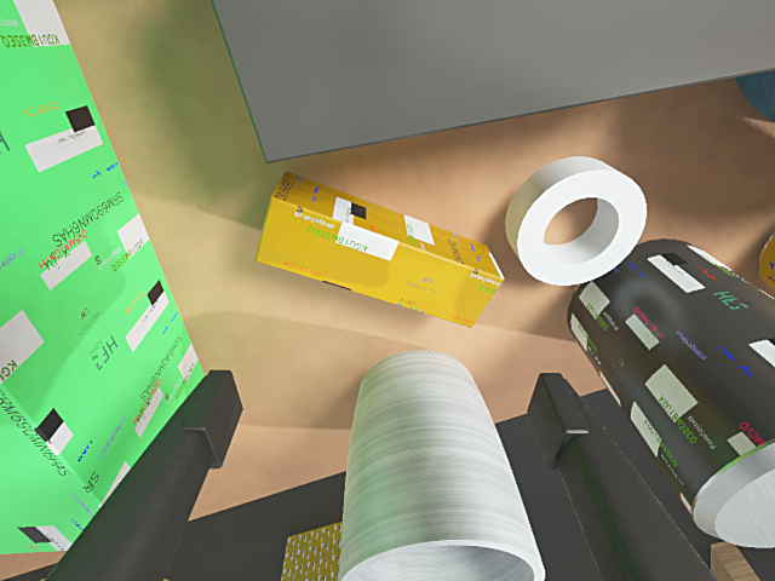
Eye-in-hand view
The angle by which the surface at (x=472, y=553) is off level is 90°.
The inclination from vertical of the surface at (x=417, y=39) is 90°.
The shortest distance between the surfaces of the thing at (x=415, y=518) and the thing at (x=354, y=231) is 0.040 m.
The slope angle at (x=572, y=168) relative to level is 89°.
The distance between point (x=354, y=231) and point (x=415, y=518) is 0.110 m.
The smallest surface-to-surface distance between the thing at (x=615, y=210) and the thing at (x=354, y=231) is 0.010 m.
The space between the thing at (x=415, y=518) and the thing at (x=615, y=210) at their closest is 0.069 m.
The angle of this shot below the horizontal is 56°.
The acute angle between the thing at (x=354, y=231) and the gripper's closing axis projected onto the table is 22°.
